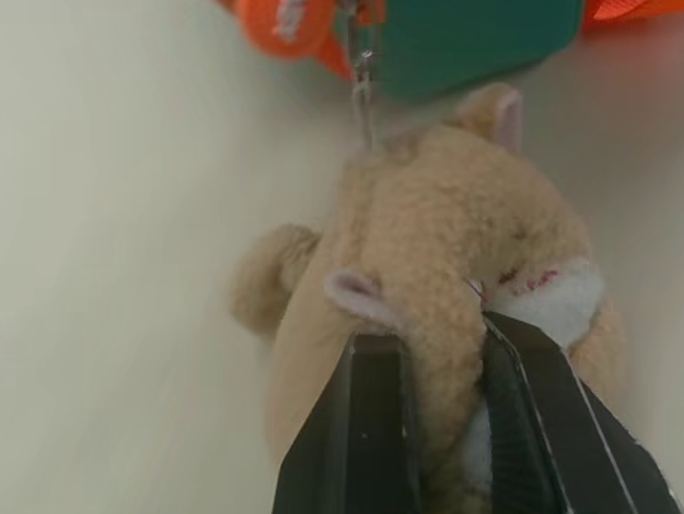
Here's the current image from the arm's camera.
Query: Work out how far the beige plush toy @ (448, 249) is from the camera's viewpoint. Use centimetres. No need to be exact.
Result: 9cm.
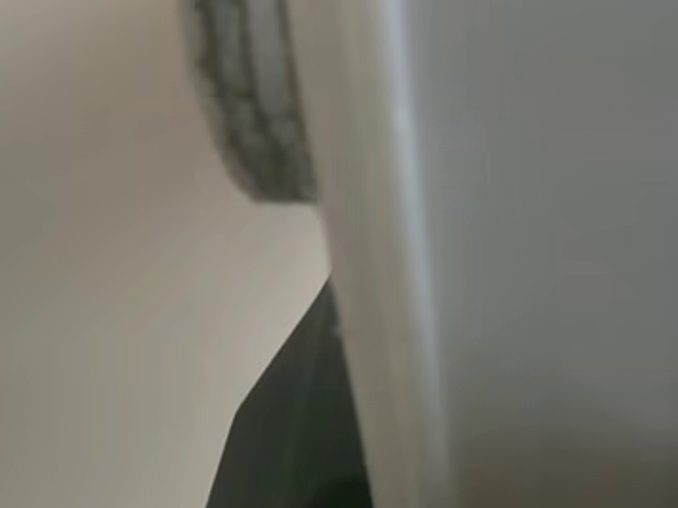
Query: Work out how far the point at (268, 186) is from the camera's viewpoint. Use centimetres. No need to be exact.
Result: 6cm.
